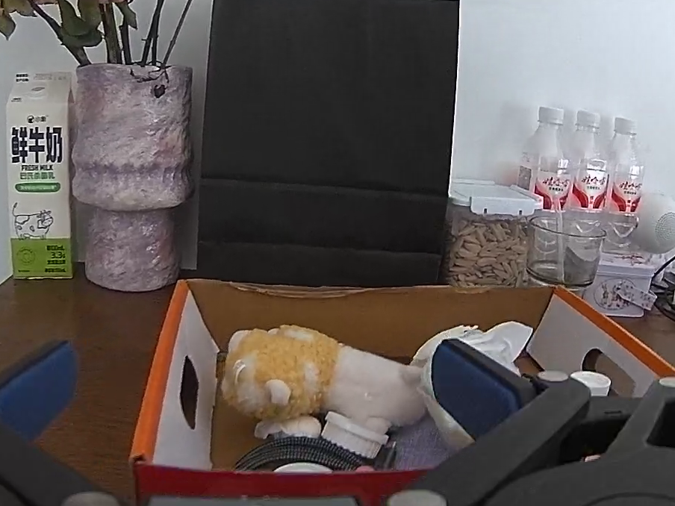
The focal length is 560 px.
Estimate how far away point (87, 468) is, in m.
0.304
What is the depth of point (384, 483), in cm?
21.4
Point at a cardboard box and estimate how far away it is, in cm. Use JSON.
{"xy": [187, 445], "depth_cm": 28.3}
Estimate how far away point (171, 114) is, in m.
0.562
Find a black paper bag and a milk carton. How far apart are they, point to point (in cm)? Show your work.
Black paper bag: at (328, 92), depth ≈ 54.7 cm
Milk carton: at (37, 105), depth ≈ 57.2 cm
Gap across the image ≈ 31.1 cm
Depth gap = 57.2 − 54.7 = 2.5 cm
Distance = √(gap across the image² + depth gap²) = √(31.1² + 2.5²) = 31.2 cm
